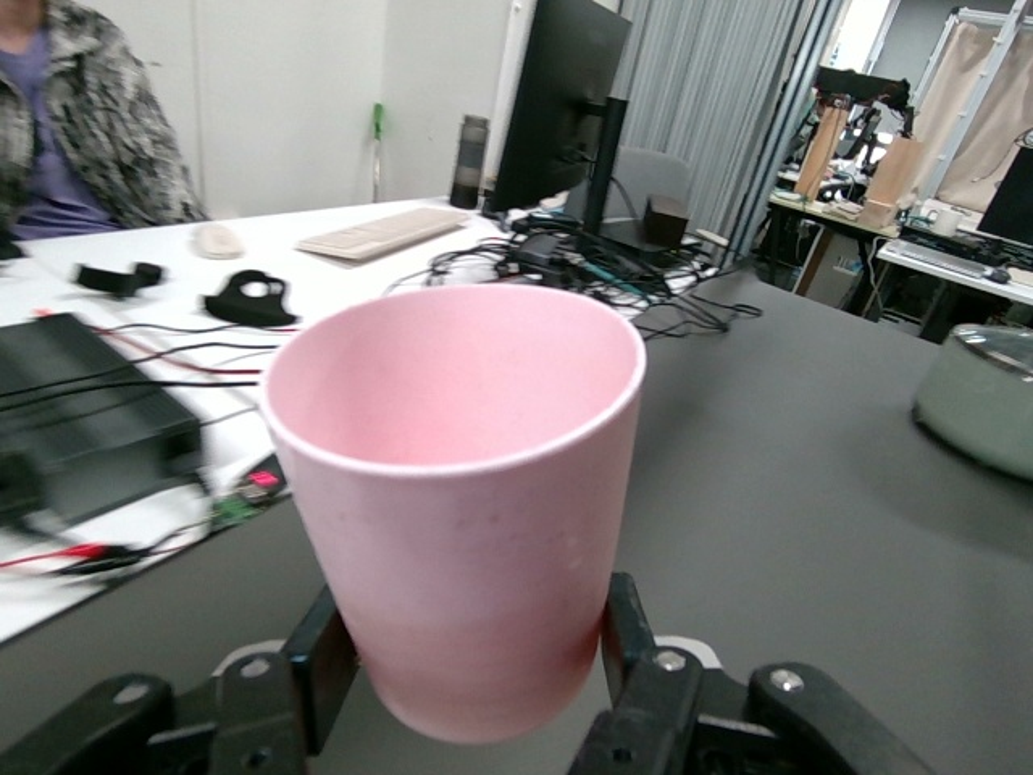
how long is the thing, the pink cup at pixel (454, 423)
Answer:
9.6 cm, roughly.
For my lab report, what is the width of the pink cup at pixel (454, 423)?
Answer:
Approximately 5.8 cm.
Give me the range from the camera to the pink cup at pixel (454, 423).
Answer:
It's roughly 15.7 cm from the lens.
